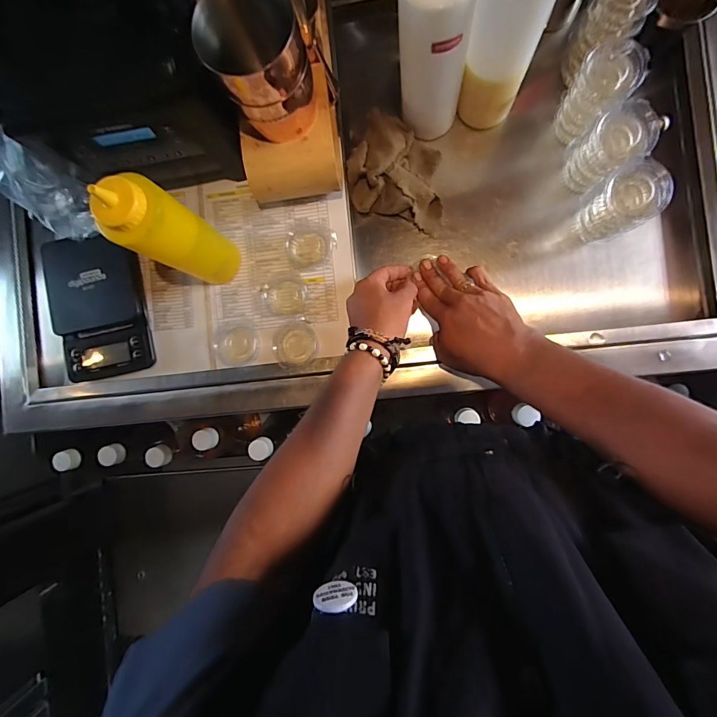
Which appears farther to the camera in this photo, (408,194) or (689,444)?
(408,194)

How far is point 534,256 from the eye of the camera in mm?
516

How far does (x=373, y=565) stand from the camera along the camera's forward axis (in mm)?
251

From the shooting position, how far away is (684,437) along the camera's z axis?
0.299 metres

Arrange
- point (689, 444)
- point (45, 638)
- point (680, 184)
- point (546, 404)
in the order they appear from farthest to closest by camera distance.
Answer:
point (45, 638)
point (680, 184)
point (546, 404)
point (689, 444)

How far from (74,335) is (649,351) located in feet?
2.430

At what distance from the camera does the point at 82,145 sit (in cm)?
44.5

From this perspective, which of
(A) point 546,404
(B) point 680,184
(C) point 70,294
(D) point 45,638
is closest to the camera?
(A) point 546,404

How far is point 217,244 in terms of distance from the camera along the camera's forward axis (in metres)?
0.471

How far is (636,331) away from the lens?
0.478m

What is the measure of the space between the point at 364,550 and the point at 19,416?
561 millimetres

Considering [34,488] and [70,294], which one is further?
[34,488]

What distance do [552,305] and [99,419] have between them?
24.42 inches

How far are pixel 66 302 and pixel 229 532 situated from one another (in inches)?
17.13

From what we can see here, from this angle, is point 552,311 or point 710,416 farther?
point 552,311

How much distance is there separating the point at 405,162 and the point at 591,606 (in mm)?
498

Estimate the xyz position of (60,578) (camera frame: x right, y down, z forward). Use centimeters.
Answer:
(-94.1, 69.5, 127.3)

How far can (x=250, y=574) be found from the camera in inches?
11.73

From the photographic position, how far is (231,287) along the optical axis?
1.775 feet

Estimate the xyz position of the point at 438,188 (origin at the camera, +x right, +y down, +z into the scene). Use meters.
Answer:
(0.142, -0.303, 0.717)

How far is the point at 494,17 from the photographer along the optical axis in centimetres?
36.9

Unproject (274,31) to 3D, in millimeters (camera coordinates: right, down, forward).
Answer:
(-78, -301, 372)

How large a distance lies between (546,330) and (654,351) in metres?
0.119
